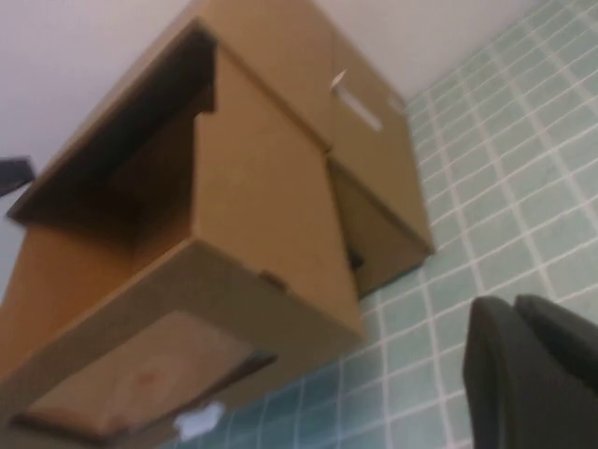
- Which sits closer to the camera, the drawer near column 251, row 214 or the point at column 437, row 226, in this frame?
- The drawer near column 251, row 214.
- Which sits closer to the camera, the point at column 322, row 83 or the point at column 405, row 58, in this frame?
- The point at column 322, row 83.
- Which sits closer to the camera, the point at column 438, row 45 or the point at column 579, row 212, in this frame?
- The point at column 579, row 212.
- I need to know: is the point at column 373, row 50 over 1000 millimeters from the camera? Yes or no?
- No.
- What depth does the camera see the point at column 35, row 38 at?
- 672 millimeters.
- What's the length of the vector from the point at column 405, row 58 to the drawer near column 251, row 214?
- 511 millimeters.
